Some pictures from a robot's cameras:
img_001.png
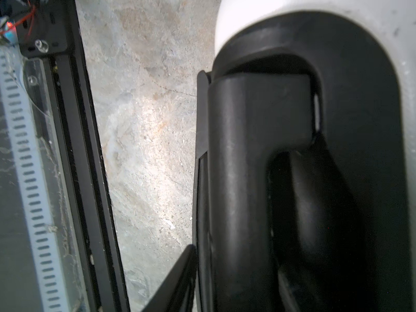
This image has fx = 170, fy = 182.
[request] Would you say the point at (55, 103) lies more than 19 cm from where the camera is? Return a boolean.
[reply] True
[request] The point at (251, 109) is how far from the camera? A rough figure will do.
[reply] Around 6 cm
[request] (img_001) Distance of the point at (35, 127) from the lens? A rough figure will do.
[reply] Around 30 cm
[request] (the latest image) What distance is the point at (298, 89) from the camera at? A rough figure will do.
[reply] Around 6 cm
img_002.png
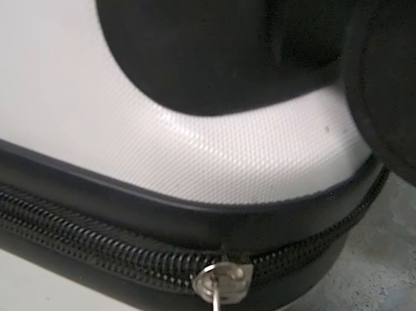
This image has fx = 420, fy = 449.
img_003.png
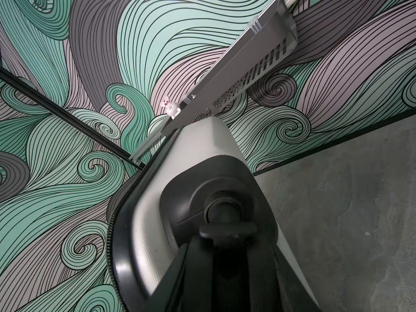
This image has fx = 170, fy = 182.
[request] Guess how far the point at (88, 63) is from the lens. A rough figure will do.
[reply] Around 59 cm
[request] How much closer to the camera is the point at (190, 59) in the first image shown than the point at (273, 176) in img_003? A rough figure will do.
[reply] 34 cm
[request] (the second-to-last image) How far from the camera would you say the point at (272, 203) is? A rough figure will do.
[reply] Around 10 cm
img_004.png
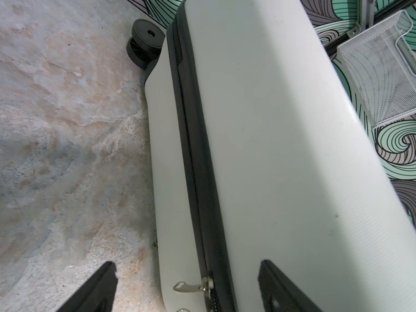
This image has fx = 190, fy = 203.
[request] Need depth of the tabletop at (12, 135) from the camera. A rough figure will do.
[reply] Around 15 cm
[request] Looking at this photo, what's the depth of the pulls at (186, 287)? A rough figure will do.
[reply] Around 16 cm
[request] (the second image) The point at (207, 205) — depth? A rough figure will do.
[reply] Around 10 cm
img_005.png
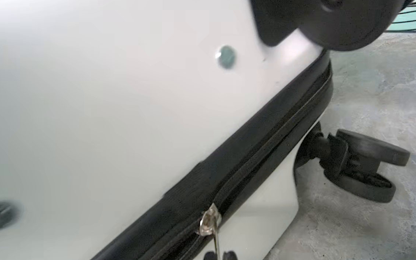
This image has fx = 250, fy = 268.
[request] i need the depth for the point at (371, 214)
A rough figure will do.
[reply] Around 22 cm
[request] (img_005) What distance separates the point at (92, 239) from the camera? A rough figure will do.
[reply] Around 9 cm
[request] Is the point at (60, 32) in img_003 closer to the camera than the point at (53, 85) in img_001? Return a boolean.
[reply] False
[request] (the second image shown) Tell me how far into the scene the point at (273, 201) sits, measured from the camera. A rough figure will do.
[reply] Around 10 cm
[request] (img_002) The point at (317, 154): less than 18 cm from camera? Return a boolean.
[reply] True
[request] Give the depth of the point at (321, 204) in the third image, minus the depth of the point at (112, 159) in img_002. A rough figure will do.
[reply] 32 cm
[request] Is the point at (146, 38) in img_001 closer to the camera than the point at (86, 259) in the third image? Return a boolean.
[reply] True
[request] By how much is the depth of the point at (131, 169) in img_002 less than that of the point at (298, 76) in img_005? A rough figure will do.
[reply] 4 cm
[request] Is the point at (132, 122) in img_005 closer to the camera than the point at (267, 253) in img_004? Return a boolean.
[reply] True
